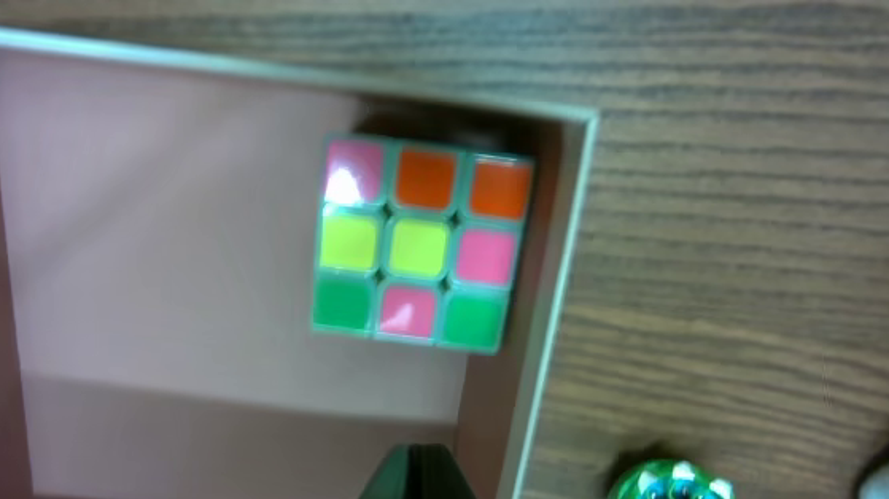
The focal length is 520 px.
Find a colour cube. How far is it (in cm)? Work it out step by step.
Location: (423, 213)
Edges: (405, 341), (432, 145)
Apparent span = sqrt((432 - 405)**2 + (341 - 145)**2) = 198 px
Real span ~ 5.4 cm
Depth = focal length * real span / apparent span = 520 * 5.4 / 198 = 14.2 cm
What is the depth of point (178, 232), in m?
0.200
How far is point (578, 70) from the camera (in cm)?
18.2
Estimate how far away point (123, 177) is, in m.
0.193
